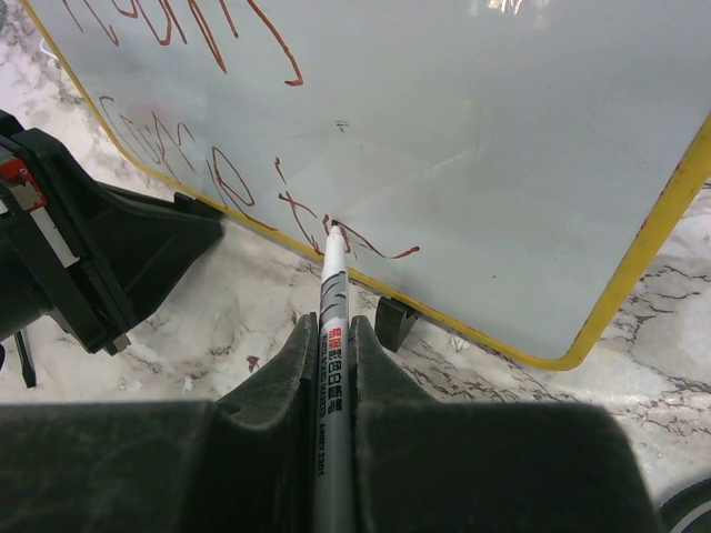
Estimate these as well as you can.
Where in the image can you see a whiteboard? Don't guess: give can't see it if it isn't shown.
x=500, y=168

I want to know how far the spot at x=513, y=39 is from the camera. No need to be exact.
10 cm

